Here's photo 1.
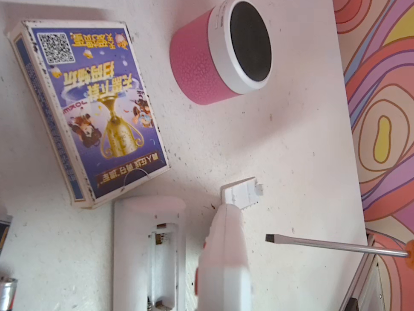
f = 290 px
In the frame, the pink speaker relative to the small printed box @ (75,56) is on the right.
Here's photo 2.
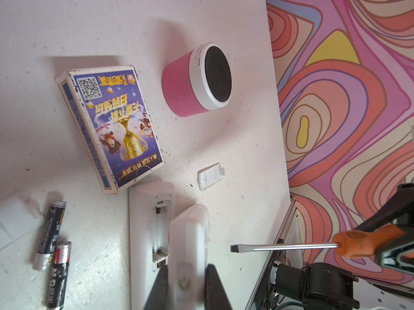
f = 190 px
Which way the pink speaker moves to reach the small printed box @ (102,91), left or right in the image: left.
